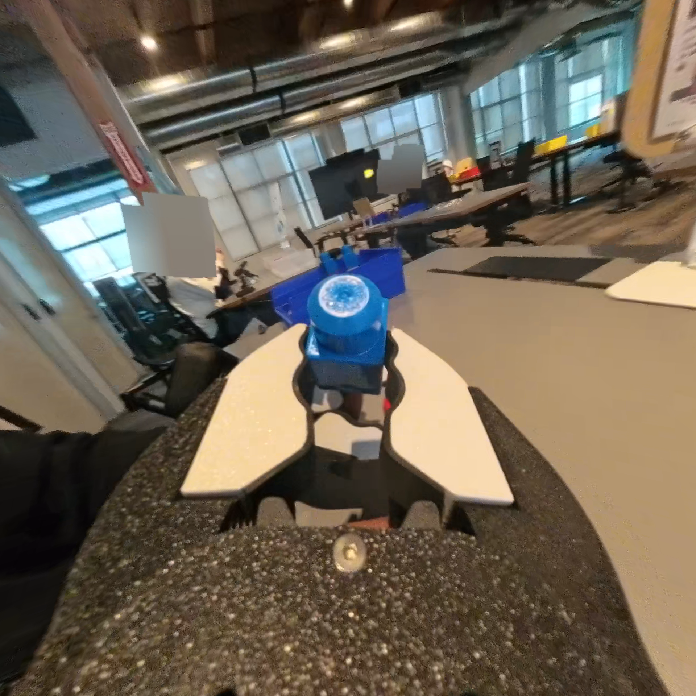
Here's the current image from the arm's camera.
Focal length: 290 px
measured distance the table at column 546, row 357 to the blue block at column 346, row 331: 12.6 in
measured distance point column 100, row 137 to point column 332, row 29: 148.0 in
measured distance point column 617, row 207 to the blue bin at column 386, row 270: 164.3 in
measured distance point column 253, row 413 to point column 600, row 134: 197.7 in
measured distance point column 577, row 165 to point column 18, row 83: 278.6 in
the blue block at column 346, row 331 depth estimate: 4.1 in
